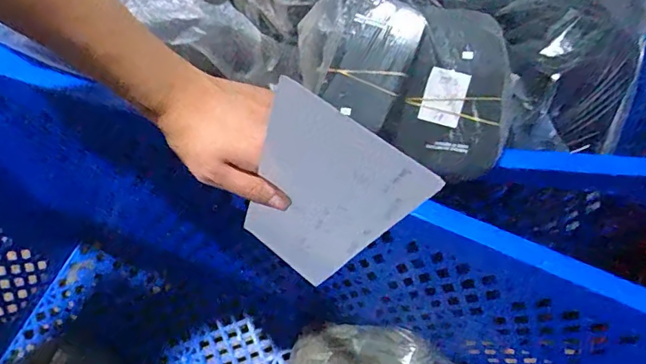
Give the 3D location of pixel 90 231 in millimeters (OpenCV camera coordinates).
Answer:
(-362, 77, 770)

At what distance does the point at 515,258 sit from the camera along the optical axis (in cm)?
37.1

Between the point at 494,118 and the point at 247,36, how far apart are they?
0.211 m

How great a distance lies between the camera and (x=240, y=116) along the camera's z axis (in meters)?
0.374

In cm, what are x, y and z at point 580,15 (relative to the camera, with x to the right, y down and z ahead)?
(22.0, -14.2, 42.2)

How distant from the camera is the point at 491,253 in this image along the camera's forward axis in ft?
1.239

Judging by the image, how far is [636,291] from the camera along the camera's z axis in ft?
1.166

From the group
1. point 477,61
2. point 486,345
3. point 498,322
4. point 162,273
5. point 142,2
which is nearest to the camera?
point 477,61

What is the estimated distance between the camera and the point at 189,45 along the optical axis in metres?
0.408

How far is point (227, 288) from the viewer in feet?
2.536

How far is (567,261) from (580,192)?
13.6 cm

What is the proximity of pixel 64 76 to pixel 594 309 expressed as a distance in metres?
0.474

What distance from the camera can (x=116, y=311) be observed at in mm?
777

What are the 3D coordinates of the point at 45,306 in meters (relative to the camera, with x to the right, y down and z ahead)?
(-0.427, 0.191, 0.760)

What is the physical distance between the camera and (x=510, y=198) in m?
0.506

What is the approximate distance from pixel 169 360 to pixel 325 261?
1.412ft

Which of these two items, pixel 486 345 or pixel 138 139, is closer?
pixel 138 139

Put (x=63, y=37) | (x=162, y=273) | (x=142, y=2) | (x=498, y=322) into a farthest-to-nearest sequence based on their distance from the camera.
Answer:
(x=162, y=273), (x=498, y=322), (x=142, y=2), (x=63, y=37)

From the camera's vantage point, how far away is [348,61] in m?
0.356

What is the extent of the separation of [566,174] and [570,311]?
11.7 cm

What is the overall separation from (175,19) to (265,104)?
0.101 metres

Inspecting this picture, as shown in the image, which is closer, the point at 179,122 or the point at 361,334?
the point at 179,122

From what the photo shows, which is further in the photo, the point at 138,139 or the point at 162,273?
the point at 162,273
